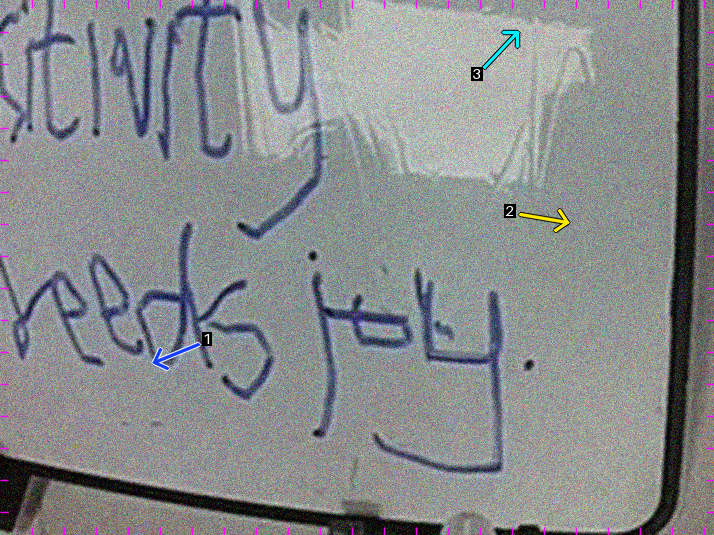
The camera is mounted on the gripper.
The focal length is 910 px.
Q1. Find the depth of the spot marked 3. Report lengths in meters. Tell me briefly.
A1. About 0.247 m.

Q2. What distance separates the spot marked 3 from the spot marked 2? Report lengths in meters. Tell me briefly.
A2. Best guess: 0.057 m.

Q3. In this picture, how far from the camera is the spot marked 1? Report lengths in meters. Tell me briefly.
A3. Somewhere near 0.315 m.

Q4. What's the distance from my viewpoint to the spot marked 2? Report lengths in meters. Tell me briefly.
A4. About 0.260 m.

